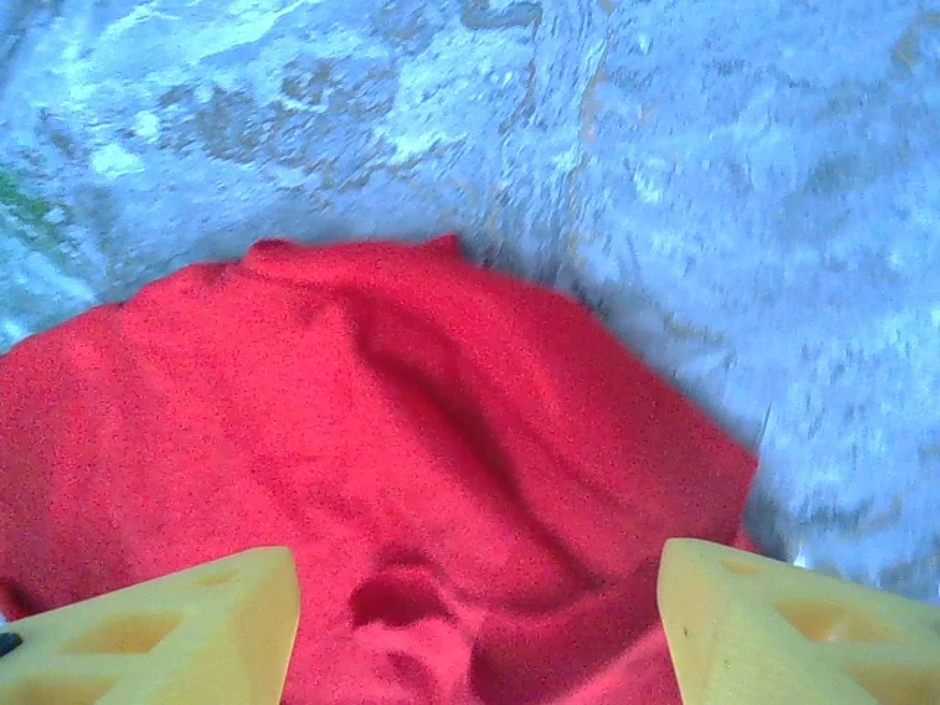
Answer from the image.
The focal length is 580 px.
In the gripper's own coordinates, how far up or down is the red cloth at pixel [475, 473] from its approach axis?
3 cm down

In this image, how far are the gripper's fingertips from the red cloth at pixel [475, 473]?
7 cm

